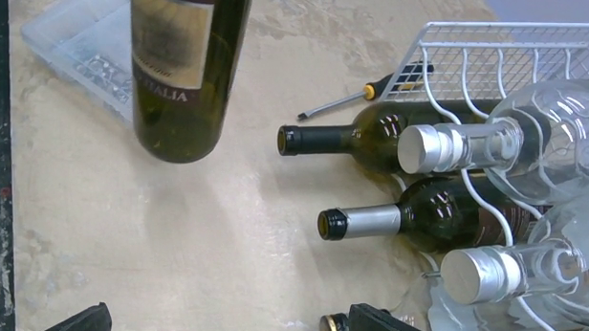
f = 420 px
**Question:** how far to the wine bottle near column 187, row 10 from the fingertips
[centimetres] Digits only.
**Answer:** 16.7

